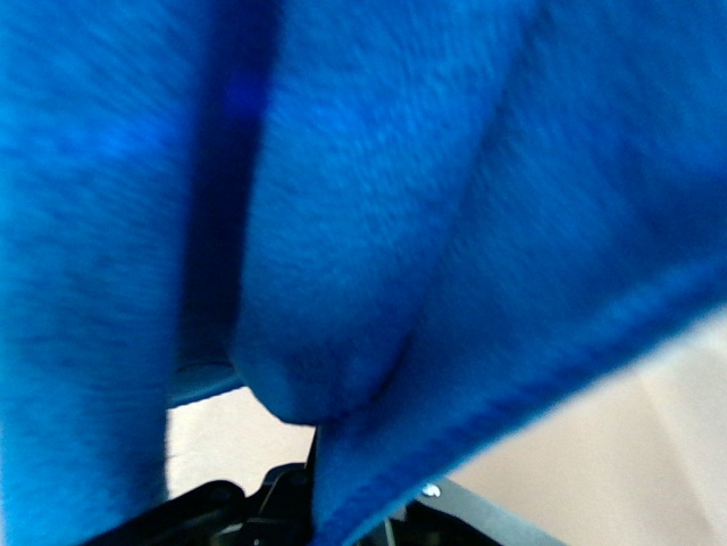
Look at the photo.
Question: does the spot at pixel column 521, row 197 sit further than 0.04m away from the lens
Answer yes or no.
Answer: yes

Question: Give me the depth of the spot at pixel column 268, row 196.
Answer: 0.079m

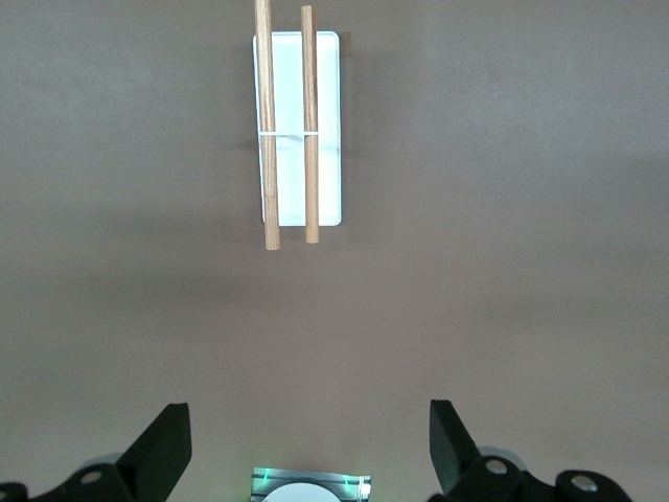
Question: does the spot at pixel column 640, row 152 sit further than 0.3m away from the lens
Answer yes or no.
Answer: yes

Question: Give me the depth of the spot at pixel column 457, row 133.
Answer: 0.522m

